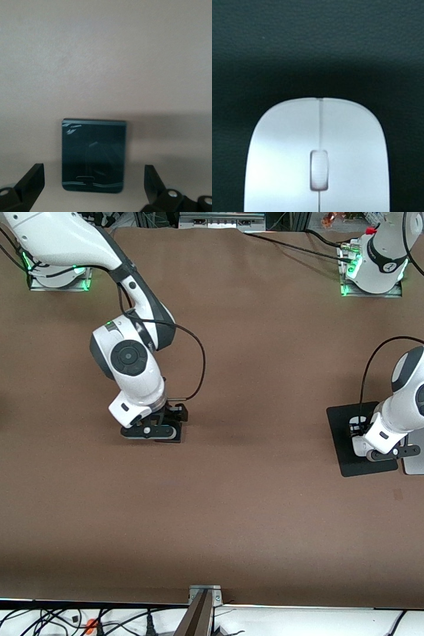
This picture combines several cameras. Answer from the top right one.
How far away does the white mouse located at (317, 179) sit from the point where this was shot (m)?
About 0.139 meters.
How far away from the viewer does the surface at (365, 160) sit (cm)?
About 14.1 centimeters.
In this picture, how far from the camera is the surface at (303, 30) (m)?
About 0.154 meters.
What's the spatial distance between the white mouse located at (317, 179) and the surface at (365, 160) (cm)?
About 2.1 centimeters.
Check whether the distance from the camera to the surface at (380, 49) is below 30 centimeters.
Yes.
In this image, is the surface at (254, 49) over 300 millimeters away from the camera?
No.
